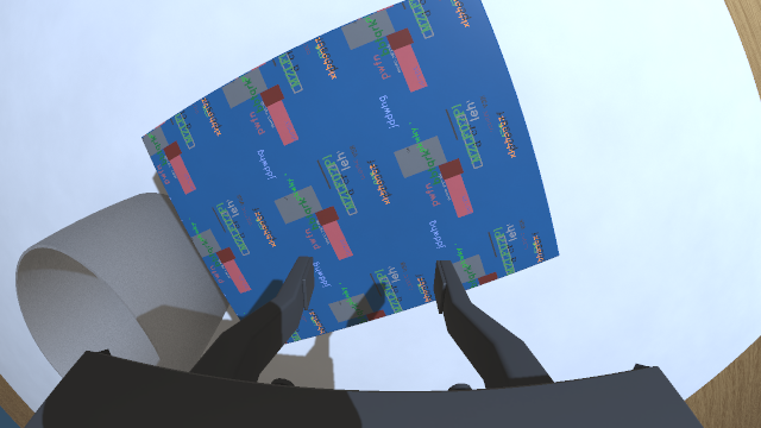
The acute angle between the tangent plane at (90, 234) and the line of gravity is 1°.
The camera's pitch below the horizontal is 70°.
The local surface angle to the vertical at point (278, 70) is 90°.
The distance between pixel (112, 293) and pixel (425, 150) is 28 centimetres.
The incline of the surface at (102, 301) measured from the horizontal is 87°.
